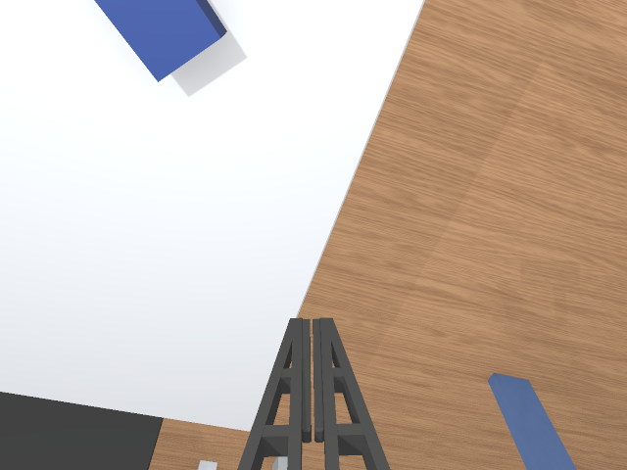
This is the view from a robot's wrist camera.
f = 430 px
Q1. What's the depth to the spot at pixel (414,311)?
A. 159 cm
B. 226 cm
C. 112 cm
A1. A. 159 cm

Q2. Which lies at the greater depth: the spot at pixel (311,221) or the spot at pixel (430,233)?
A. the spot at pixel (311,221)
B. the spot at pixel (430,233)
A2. B. the spot at pixel (430,233)

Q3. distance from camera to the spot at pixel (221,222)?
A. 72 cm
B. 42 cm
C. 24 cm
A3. B. 42 cm

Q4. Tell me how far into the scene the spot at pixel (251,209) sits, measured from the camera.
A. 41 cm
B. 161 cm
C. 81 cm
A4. A. 41 cm

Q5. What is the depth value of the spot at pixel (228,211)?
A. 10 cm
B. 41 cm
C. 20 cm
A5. B. 41 cm

